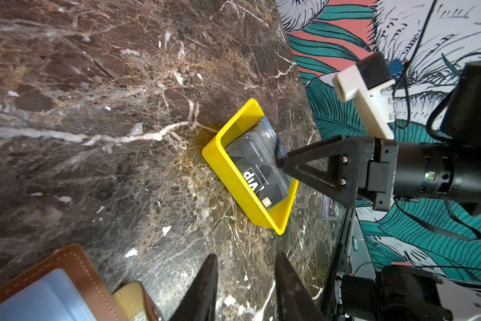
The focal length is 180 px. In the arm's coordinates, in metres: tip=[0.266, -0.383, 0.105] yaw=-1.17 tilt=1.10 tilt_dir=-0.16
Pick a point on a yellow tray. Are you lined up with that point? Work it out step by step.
Yellow tray: at (245, 116)
Where the gripper would land if lowered vertically: (162, 254)
Gap right in the image ~ 0.057 m
Gap up in the image ~ 0.135 m
Image right, in the arm's axes = (cos(yaw), sin(yaw)) = (cos(-1.17), sin(-1.17)) = (0.390, -0.921)
Image up, in the arm's axes = (-sin(yaw), cos(yaw)) = (0.921, 0.390)
Move = gap right * image right + gap up * image up = 0.057 * (0.390, -0.921) + 0.135 * (0.921, 0.390) = (0.147, 0.000) m
Target = tip + move = (0.266, -0.383) + (0.147, 0.000) = (0.413, -0.383) m
Length of the move = sqrt(0.147**2 + 0.000**2) = 0.147 m
Lined up (within 0.02 m)? 0.147 >= 0.02, so no
